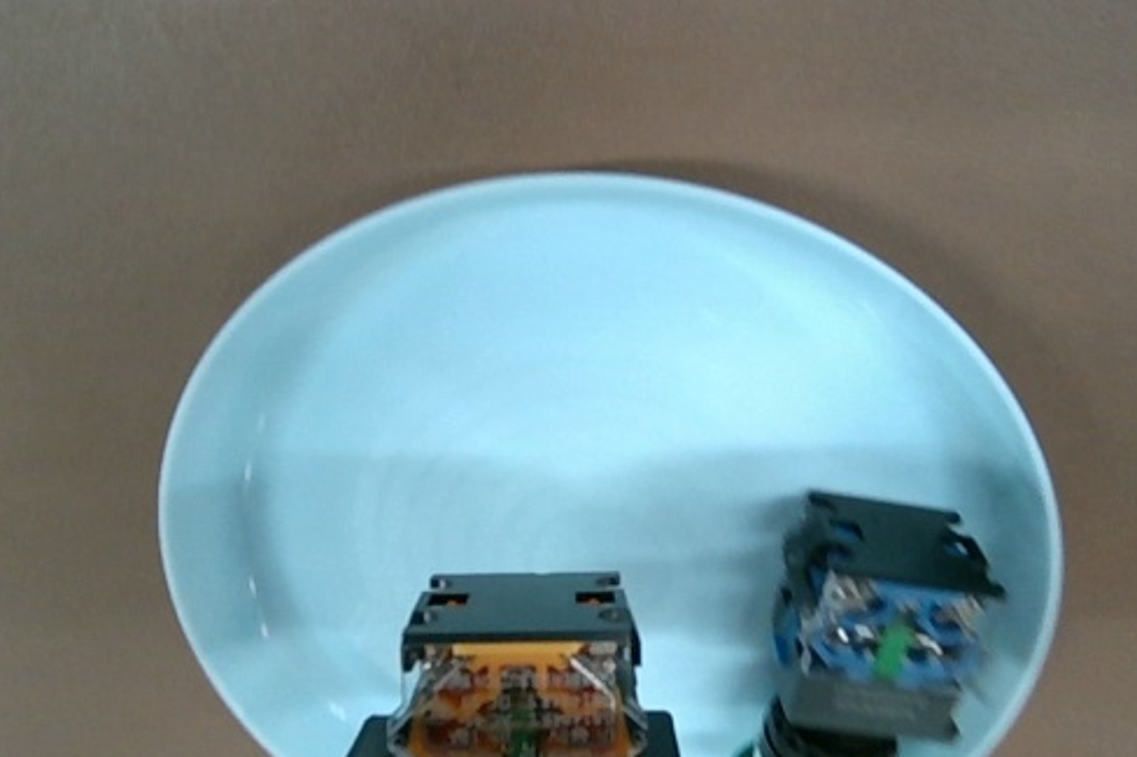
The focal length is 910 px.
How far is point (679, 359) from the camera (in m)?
0.176
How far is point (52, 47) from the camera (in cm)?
16.2
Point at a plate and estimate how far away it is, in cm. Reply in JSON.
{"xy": [592, 371], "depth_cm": 18.0}
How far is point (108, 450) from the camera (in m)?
0.204
